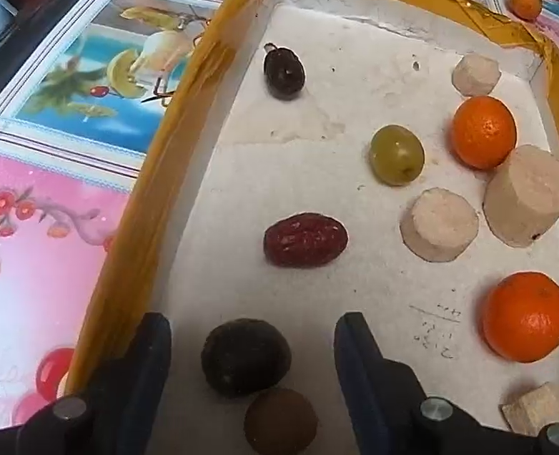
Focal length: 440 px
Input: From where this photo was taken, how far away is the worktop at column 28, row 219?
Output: 15.5 centimetres.
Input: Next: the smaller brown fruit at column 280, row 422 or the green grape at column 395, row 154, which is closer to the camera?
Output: The smaller brown fruit.
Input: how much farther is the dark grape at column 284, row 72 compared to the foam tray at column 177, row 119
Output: 5.7 centimetres.
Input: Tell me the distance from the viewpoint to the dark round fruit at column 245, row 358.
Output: 12.3 centimetres.
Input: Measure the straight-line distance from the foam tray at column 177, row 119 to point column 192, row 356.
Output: 7.6 centimetres.
